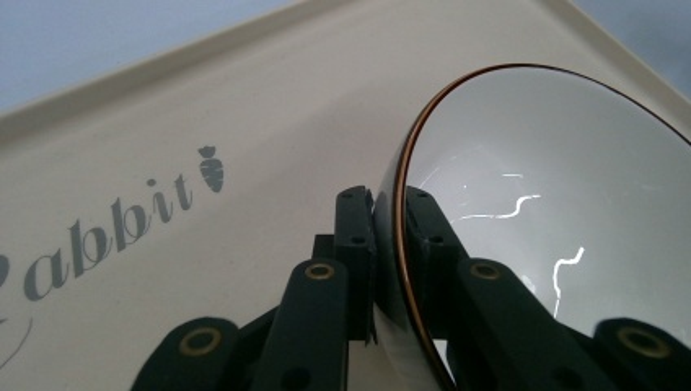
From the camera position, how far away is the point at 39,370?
9.9 centimetres

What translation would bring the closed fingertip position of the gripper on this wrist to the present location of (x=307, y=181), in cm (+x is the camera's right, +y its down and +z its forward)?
(-2.5, -1.3, 3.1)

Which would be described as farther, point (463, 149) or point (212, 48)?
point (212, 48)

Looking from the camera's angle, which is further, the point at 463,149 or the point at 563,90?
the point at 463,149

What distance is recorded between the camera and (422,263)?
72 mm

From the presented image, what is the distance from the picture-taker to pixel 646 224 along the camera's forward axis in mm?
114

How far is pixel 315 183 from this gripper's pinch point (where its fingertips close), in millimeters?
40

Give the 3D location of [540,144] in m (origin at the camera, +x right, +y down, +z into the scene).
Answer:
(0.064, -0.017, 0.115)

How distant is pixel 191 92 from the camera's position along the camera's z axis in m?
0.147

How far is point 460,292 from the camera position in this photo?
0.066 metres

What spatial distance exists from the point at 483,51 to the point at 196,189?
0.177 meters

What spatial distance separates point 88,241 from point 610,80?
29.2cm

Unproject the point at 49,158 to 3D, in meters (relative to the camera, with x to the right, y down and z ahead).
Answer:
(-0.103, -0.013, 0.122)

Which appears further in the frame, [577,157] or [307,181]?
[307,181]

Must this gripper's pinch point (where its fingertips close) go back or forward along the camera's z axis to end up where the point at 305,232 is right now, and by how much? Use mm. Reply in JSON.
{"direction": "forward", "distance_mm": 22}

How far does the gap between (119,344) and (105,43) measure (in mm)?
123

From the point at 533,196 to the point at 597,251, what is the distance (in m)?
0.030

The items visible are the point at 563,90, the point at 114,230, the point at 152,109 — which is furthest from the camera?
the point at 152,109

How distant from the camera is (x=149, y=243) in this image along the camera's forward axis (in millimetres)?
120

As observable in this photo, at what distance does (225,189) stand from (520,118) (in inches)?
4.11

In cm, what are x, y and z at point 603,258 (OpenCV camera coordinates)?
(9.3, 2.2, 12.6)

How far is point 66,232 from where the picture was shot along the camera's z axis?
0.376 ft

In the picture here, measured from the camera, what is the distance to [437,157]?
120 mm

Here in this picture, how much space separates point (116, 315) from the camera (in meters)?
0.109

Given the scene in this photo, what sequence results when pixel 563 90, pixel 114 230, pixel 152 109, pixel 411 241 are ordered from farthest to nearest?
pixel 152 109, pixel 114 230, pixel 563 90, pixel 411 241

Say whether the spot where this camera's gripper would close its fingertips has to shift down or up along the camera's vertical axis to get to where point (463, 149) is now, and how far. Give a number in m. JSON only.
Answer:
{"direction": "up", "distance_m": 0.023}

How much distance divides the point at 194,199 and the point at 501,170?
112 millimetres
